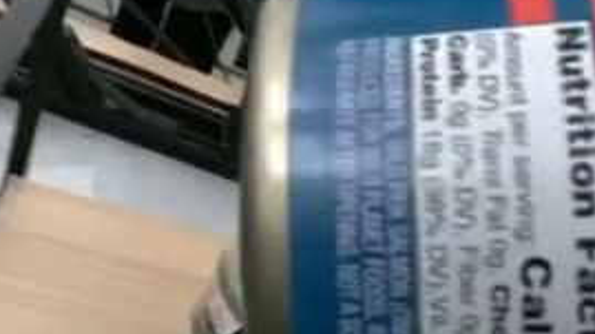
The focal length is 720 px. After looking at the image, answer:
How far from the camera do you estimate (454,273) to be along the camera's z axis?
0.217 feet

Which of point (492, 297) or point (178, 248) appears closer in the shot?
point (492, 297)

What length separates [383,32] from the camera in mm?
75

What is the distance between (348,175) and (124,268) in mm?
330

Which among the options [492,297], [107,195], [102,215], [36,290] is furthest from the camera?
[107,195]

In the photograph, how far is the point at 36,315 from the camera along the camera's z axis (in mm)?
334

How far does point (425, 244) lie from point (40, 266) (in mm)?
324

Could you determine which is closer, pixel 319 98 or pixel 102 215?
pixel 319 98

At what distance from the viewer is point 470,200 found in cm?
6.7

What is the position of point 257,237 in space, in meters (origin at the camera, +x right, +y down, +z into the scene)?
(-0.004, 0.007, 0.073)

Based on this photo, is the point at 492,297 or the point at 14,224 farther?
the point at 14,224

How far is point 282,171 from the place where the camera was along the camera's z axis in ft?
0.239

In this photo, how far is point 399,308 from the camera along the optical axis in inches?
2.66

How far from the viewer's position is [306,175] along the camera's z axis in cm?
7.2

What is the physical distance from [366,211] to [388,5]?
23mm

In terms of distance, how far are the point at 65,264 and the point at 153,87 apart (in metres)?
0.275

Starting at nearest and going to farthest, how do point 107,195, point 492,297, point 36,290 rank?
point 492,297 → point 36,290 → point 107,195

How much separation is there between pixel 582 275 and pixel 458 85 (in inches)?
0.88

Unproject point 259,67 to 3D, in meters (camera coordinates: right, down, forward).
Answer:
(-0.004, -0.011, 0.079)

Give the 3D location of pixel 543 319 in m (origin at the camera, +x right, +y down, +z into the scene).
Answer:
(0.023, 0.014, 0.064)

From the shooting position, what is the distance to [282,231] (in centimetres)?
7.1

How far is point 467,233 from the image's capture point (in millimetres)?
66
